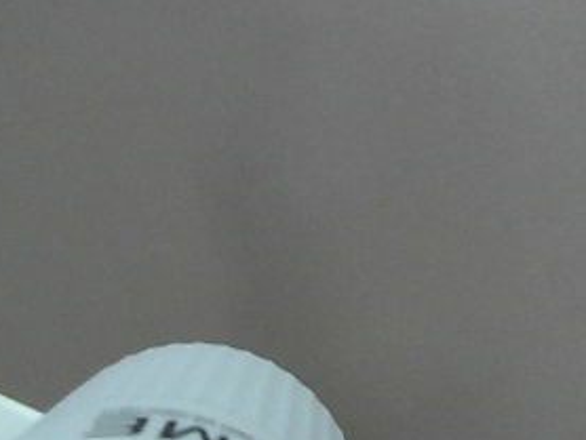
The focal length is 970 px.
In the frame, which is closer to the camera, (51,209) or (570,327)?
(570,327)

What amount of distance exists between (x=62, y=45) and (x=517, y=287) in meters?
0.145

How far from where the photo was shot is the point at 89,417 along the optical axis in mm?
136

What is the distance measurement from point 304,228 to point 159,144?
0.157 feet

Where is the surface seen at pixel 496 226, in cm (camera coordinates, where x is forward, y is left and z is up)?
(26.1, -5.4, -0.2)

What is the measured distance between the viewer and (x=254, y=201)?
0.270 metres

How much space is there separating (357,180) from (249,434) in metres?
0.129

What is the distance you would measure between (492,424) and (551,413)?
0.015 meters

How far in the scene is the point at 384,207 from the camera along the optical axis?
0.870 feet

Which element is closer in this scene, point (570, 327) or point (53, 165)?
point (570, 327)

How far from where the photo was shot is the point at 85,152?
0.277 metres

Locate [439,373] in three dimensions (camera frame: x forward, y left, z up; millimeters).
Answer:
(262, -39, -41)

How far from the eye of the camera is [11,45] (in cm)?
28.1

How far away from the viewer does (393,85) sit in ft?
0.874

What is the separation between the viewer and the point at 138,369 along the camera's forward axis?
0.536 feet

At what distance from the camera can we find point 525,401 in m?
0.258

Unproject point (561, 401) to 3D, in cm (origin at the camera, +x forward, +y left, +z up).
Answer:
(25.7, -7.0, -4.7)

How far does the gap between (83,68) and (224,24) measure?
4.3 cm

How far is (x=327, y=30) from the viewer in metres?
0.269

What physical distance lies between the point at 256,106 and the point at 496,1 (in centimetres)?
7.2
